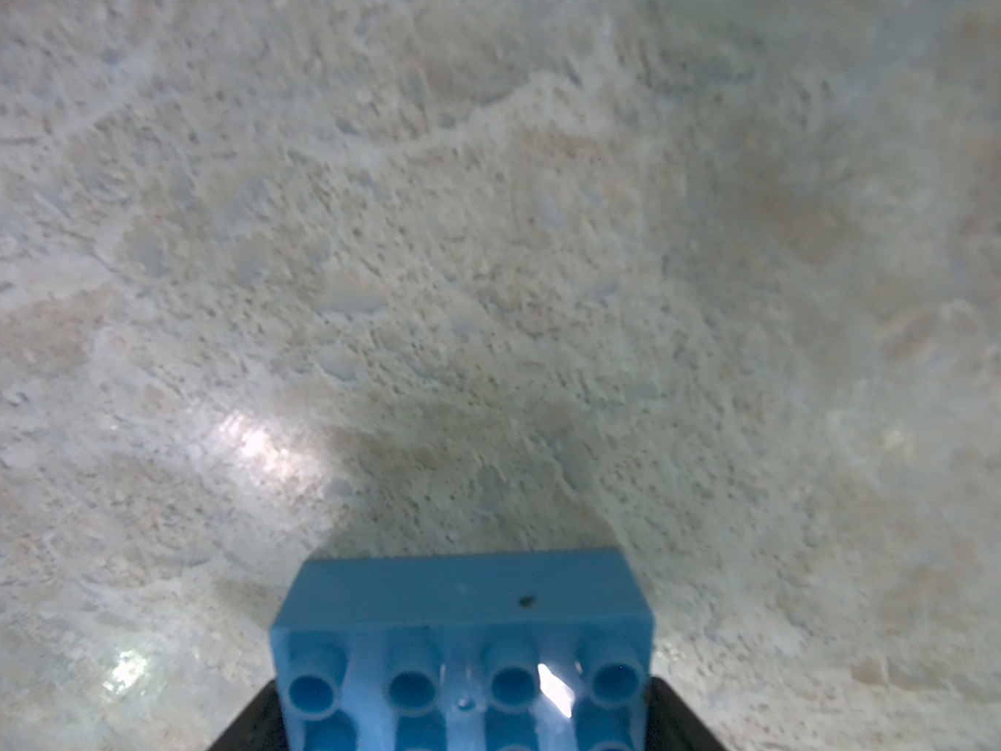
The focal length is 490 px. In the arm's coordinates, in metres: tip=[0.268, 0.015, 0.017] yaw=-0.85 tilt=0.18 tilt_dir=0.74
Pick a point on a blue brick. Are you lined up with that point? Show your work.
Blue brick: pixel (462, 675)
Spot straight below the gripper: (465, 696)
Offset right in the image ≈ 0.000 m
Offset up in the image ≈ 0.015 m
Image right, in the arm's axes = (cos(yaw), sin(yaw)) = (cos(-0.85), sin(-0.85)) = (0.660, -0.751)
Image up, in the arm's axes = (-sin(yaw), cos(yaw)) = (0.751, 0.660)
Move = offset right × image right + offset up × image up = 0.000 × (0.660, -0.751) + 0.015 × (0.751, 0.660) = (0.011, 0.010) m
Target = tip + move = (0.268, 0.015) + (0.011, 0.010) = (0.279, 0.025) m
Distance to move = √(0.011² + 0.010²) = 0.015 m
Lined up (within 0.02 m)? 0.015 < 0.02, so yes
